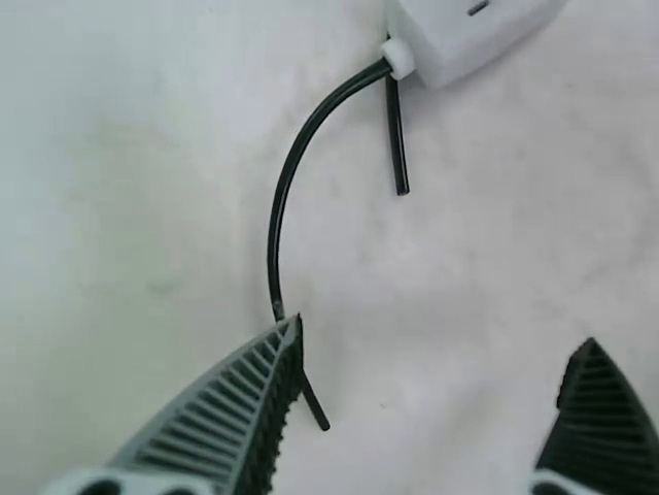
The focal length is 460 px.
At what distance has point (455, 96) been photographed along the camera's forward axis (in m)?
0.147

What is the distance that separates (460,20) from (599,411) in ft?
0.337

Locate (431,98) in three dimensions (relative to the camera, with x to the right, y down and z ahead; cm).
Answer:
(3.3, -4.8, 14.8)

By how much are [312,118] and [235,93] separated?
32 millimetres

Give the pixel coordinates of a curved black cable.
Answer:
[278,205]

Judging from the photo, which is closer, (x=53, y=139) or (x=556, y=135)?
(x=556, y=135)

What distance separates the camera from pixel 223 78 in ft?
0.537

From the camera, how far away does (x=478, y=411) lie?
14.0 centimetres

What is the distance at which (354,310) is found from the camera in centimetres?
15.0

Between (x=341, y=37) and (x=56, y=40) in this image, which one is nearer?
(x=341, y=37)

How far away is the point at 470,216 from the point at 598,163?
3.9 centimetres

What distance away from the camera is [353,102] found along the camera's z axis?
15.3 cm

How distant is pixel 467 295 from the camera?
14.3 centimetres

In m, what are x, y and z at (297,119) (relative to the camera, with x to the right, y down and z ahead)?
(-0.011, -0.044, 0.157)

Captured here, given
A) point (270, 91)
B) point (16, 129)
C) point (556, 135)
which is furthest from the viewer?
point (16, 129)

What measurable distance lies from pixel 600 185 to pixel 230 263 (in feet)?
0.387

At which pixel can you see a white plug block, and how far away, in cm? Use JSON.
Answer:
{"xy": [464, 31], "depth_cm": 12.7}

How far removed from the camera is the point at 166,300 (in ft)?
0.537

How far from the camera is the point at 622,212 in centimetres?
13.5
